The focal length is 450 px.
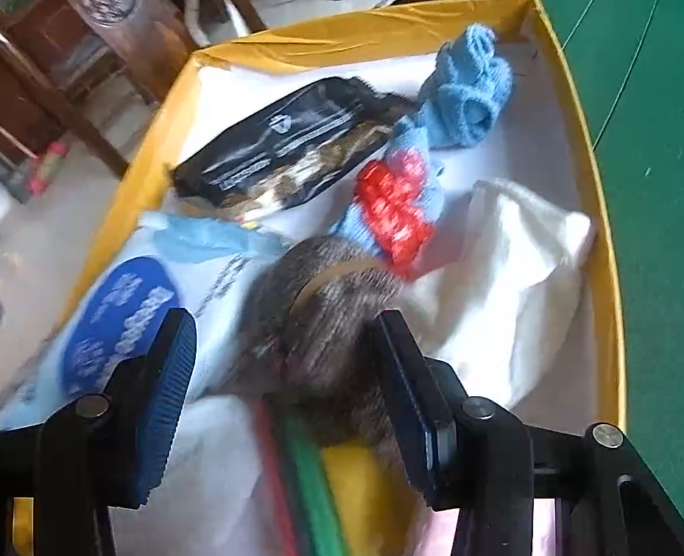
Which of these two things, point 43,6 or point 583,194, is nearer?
point 583,194

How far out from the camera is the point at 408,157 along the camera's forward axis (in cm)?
18.1

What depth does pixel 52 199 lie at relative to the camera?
1.86m

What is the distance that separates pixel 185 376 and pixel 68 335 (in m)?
0.10

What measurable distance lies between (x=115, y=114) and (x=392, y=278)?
7.389ft

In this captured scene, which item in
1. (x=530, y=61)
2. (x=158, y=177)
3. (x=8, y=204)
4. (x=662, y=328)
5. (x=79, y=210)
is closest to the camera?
(x=662, y=328)

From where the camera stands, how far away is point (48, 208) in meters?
1.83

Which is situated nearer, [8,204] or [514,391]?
[514,391]

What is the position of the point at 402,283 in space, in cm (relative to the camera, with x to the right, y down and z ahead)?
(2.0, 0.2, 14.7)

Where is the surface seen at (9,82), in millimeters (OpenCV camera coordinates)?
(-1755, -992, 1764)

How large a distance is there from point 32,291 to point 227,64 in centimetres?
179.5

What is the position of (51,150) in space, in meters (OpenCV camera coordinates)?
(-1.536, -0.642, 1.980)

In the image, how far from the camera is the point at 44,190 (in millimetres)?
1933

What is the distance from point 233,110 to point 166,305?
169 mm

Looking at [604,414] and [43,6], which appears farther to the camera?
[43,6]

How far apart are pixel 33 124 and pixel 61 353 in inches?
100.46

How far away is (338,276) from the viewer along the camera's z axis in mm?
136

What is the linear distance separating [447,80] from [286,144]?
0.263 ft

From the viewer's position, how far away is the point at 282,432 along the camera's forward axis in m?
0.15

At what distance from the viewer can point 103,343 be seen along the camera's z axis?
0.536 feet

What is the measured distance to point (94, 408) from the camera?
78 millimetres

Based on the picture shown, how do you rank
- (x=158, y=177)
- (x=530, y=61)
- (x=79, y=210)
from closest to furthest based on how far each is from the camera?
(x=530, y=61)
(x=158, y=177)
(x=79, y=210)

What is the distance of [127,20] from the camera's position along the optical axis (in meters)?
0.56
